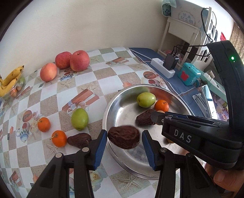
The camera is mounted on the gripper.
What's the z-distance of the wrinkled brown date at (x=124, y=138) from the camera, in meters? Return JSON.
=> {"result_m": 0.11}
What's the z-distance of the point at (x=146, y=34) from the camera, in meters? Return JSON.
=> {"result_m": 0.42}
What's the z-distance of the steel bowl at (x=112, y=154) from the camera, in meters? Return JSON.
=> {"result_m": 0.14}
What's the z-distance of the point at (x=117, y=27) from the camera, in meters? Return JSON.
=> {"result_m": 0.34}
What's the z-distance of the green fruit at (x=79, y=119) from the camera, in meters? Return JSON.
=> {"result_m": 0.17}
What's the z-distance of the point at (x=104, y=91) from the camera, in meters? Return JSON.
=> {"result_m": 0.24}
